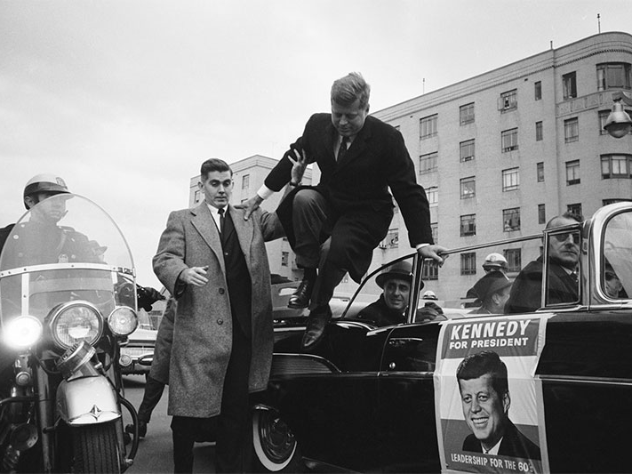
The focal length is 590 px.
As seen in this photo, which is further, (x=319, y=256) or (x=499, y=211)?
(x=499, y=211)

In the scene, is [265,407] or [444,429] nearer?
[444,429]

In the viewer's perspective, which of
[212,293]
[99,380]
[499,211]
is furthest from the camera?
[499,211]

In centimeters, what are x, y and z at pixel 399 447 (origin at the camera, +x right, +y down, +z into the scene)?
(45, 113, 314)

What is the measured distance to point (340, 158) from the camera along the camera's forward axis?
12.6 ft

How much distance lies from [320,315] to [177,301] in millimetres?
951

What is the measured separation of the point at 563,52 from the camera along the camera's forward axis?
106 ft

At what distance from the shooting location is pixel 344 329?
153 inches

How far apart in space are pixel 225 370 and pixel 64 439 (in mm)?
1009

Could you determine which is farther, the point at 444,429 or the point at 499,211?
the point at 499,211

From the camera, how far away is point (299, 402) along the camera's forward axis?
397 cm

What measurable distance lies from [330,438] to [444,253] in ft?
4.46

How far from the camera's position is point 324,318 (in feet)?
12.8

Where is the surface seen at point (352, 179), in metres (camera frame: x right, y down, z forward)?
(0.24, -0.38, 3.86)

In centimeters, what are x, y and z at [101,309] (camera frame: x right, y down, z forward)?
(-135, 45, 373)

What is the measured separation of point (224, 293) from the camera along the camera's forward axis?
3.92 meters

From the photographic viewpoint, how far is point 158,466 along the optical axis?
17.4ft

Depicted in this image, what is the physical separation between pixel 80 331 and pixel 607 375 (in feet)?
8.69

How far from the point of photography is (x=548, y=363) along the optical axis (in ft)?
8.16

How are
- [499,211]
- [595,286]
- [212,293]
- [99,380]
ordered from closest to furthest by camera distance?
[595,286], [99,380], [212,293], [499,211]

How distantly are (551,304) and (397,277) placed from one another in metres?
1.17

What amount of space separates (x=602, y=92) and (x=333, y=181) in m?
31.8

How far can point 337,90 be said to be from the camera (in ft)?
11.9
